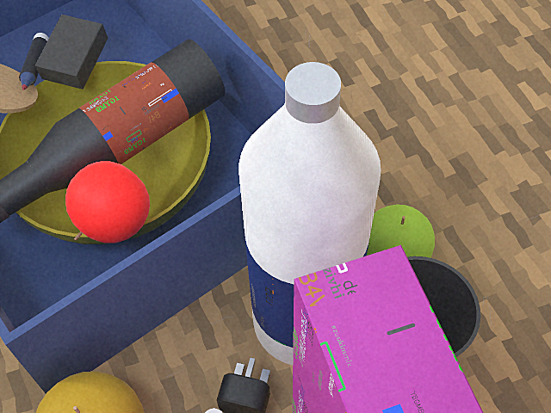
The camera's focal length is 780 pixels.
Q1. Tell me the distance from the viewpoint to the bottle at column 303, row 198. Give it in cm.
A1. Approximately 45.2 centimeters

Q2. Tell me the distance from the viewpoint to the charger at column 244, row 391. Give it in cm.
A2. Approximately 61.1 centimeters

Q3. Tell me the distance from the viewpoint to point column 400, row 249. Give it in cm.
A3. Approximately 39.3 centimeters

Q4. Tell me the distance from the viewpoint to the box at column 71, row 52. Give it in cm.
A4. Approximately 72.9 centimeters

Q5. Tell me the distance from the viewpoint to the marker at column 32, row 59. Give it in cm.
A5. Approximately 74.1 centimeters

